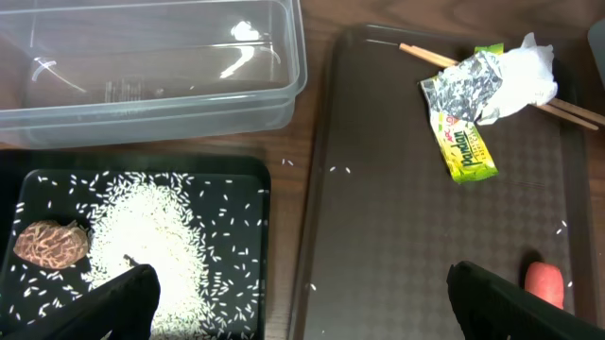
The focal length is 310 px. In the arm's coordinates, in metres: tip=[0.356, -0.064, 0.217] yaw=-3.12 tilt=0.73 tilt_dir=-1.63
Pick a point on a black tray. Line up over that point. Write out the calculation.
Black tray: pixel (398, 222)
Going straight down, the gripper lands at: (287, 262)
Error right in the picture ≈ 0.116 m
Error up in the picture ≈ 0.042 m
Picture right, in the arm's axes = (cos(yaw), sin(yaw)) = (cos(-3.12), sin(-3.12)) = (-1.000, -0.022)
Picture up, in the arm's axes = (-sin(yaw), cos(yaw)) = (0.022, -1.000)
Move = error right * picture right + error up * picture up = 0.116 * (-1.000, -0.022) + 0.042 * (0.022, -1.000) = (-0.115, -0.045) m
Target = tip + move = (0.356, -0.064) + (-0.115, -0.045) = (0.241, -0.109) m
Length of the move = sqrt((-0.115)^2 + (-0.045)^2) = 0.123 m
Lined up before the move (within 0.02 m)? 0.123 >= 0.02, so no
